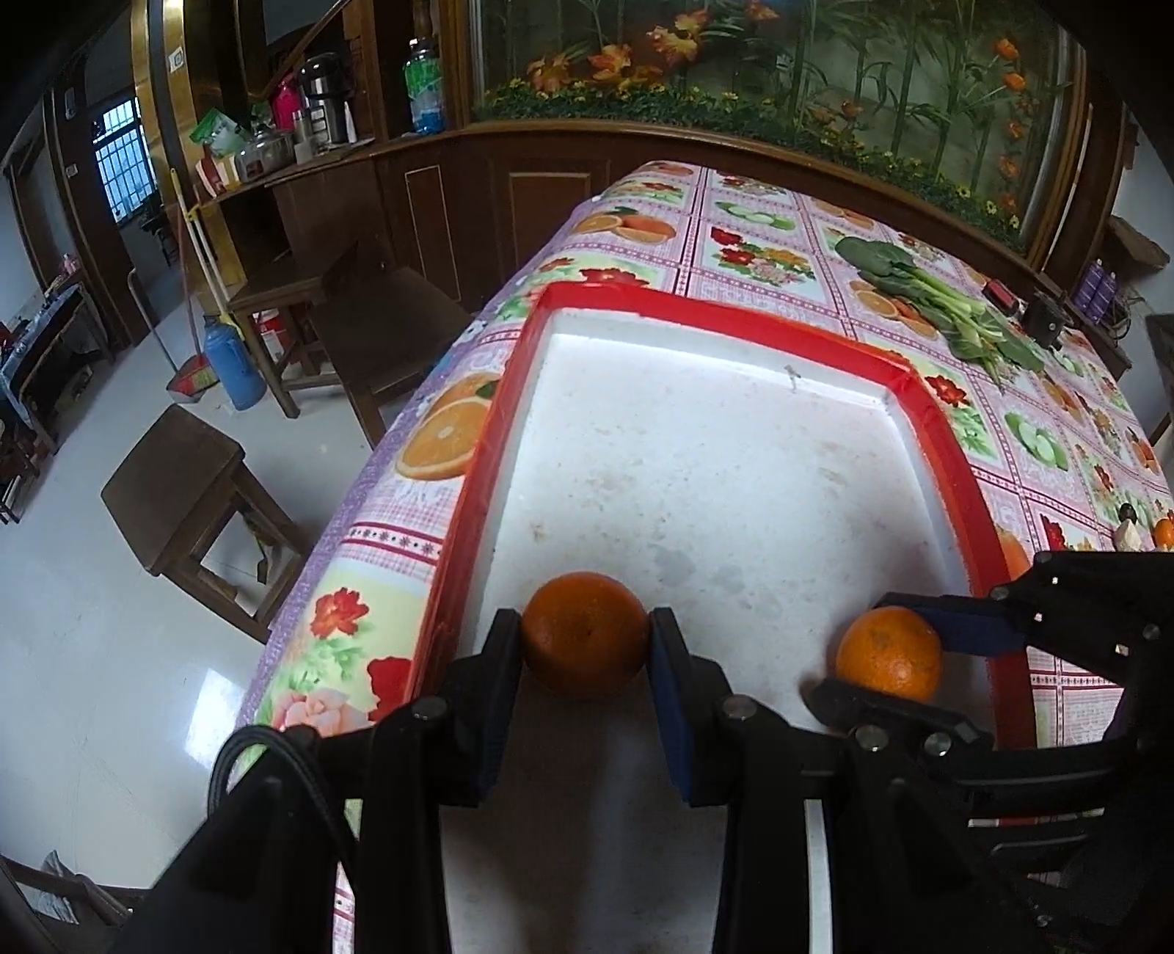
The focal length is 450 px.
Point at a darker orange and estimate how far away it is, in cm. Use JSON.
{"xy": [585, 633], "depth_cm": 10.5}
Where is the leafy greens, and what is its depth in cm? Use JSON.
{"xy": [932, 298], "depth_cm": 28.1}
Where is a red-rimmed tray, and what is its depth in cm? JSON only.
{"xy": [947, 434], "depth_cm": 16.3}
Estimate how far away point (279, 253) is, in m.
1.317
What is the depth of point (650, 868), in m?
0.093
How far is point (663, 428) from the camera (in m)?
0.182
